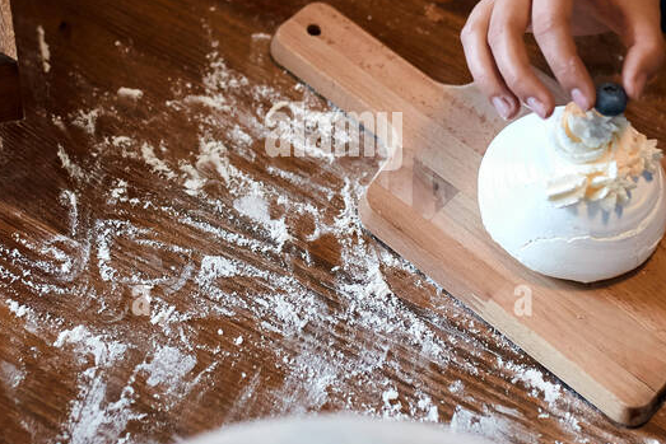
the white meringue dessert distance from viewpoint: 74 cm.
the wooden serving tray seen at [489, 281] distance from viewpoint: 78 cm.
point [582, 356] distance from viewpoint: 75 cm.
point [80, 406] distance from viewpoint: 73 cm.
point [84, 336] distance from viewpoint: 75 cm.
